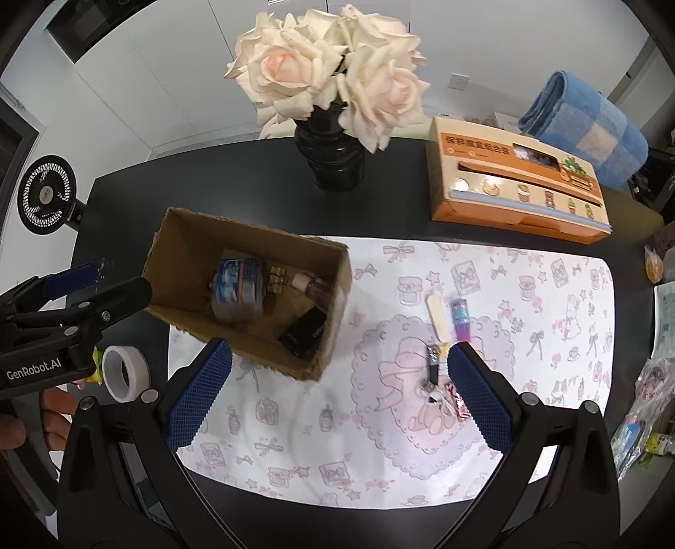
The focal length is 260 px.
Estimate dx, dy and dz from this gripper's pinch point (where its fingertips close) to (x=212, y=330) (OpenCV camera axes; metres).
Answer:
(-0.130, 0.028, 0.110)

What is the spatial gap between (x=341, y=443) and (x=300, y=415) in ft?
0.218

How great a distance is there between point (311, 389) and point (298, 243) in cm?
19.4

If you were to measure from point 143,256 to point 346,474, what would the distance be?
0.476 meters

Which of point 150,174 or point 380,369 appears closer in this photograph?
point 380,369

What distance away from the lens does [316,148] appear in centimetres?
27.6

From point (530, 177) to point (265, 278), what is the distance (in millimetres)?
391

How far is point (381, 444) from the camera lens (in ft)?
0.914

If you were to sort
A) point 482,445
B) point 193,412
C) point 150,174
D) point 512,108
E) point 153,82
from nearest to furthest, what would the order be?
point 193,412 → point 482,445 → point 150,174 → point 153,82 → point 512,108

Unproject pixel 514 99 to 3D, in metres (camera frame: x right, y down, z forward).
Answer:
(0.873, -0.832, 0.865)

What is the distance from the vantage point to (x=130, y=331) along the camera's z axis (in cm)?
33.7

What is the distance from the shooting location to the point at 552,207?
0.263 m

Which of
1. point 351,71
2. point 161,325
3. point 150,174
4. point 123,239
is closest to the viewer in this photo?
point 351,71

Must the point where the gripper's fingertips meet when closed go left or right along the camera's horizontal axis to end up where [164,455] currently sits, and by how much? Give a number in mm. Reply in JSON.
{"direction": "left", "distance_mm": 47}

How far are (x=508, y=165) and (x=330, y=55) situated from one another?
271 millimetres

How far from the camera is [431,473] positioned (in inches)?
10.26

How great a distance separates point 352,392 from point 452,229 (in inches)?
10.01

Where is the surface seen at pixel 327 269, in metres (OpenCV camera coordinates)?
(-0.012, 0.002, 0.275)

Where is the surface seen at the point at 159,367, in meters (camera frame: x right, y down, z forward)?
(-0.287, 0.159, 0.321)

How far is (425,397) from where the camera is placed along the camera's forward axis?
0.289m

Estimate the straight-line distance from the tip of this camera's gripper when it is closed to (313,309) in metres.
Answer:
0.181

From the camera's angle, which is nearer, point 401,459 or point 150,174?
point 401,459

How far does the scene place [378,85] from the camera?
15.5cm

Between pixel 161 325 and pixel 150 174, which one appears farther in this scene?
pixel 150 174

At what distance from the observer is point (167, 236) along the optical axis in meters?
0.231

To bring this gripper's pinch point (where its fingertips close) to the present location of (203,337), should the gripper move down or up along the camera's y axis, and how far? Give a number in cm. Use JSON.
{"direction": "down", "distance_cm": 2.4}

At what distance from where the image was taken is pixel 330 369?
1.007 feet
